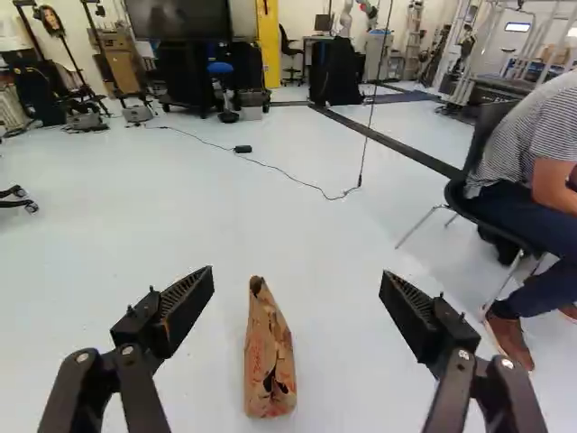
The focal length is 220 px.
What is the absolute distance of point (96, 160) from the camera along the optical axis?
231.6 centimetres

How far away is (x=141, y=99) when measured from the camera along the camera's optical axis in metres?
3.326

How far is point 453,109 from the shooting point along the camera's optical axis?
4007 mm

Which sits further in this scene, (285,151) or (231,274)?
(285,151)

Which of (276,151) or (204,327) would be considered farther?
(276,151)

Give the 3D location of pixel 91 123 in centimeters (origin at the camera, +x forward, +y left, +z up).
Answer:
(317.8, 311.1, 155.2)

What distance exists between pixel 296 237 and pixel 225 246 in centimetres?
45.5

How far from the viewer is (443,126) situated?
3465 millimetres

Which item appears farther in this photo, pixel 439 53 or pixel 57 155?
pixel 439 53

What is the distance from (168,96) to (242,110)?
152.1 centimetres

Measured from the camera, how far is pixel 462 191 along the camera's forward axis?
1.030 meters

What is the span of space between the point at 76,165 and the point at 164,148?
0.875 metres

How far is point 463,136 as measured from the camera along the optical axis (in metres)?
3.127

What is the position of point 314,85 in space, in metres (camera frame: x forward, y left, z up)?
(4.262, -0.341, 2.792)

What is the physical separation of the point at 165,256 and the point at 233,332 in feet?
2.190

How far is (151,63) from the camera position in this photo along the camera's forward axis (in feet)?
15.148

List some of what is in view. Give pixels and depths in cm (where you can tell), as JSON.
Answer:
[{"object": "brown paper bag", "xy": [271, 361], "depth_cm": 62.4}, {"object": "smooth pale floor", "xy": [162, 216], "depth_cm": 158.6}, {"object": "thin black cable", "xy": [279, 170]}]

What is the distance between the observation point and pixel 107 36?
3611 millimetres
